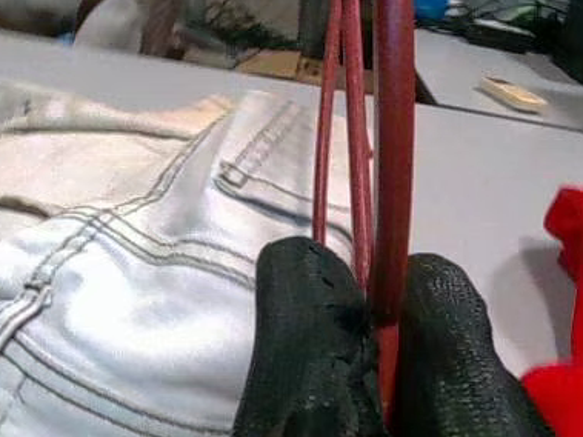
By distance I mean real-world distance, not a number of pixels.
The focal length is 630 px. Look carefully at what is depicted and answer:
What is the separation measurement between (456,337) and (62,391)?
15.8cm

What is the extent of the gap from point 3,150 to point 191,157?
7.41 inches

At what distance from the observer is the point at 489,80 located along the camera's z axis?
2.905ft

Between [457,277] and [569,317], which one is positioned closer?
[457,277]

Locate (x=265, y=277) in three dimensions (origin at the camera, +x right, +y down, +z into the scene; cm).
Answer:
(-0.3, 0.8, 8.3)

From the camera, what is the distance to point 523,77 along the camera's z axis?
3.391 ft

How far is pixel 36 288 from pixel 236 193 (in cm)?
7.5

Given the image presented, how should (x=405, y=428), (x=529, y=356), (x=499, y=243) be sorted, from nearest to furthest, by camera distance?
1. (x=405, y=428)
2. (x=529, y=356)
3. (x=499, y=243)

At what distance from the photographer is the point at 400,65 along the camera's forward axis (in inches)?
2.45

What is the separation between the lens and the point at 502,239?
1.496 ft

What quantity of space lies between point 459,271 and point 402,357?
0.73 inches

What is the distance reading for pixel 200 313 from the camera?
0.20m

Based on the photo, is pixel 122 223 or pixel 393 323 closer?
pixel 393 323

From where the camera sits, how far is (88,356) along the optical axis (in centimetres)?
19.6

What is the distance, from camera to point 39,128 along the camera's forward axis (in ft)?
1.35

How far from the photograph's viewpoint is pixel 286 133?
0.844ft

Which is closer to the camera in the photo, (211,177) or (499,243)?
(211,177)

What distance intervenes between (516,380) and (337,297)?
0.02m

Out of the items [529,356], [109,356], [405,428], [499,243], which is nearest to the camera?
[405,428]

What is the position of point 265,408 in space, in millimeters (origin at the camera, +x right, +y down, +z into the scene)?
(-3, 19, 61)

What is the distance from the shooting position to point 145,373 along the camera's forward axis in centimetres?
19.0

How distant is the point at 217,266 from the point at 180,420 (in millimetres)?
49

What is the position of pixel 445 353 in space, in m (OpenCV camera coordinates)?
(0.017, 0.015, 0.068)
